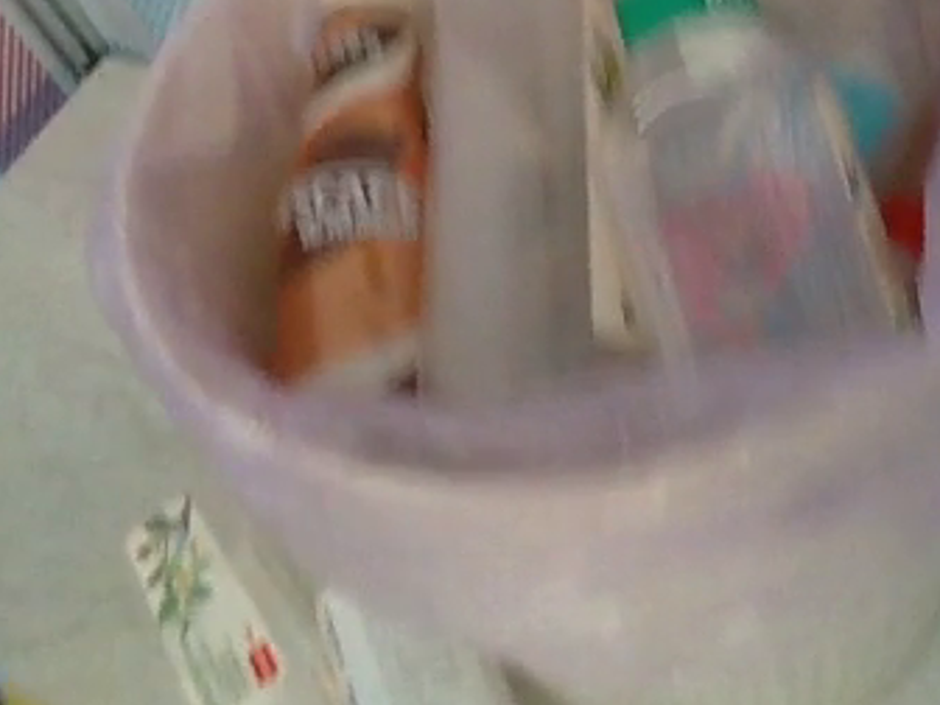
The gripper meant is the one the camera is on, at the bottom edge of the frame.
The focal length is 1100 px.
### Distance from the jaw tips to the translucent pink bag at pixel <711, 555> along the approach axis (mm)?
approximately 110mm

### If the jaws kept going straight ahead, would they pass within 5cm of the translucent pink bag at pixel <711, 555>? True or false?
false

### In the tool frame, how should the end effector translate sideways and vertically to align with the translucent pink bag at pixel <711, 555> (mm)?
right 40mm, then down 82mm

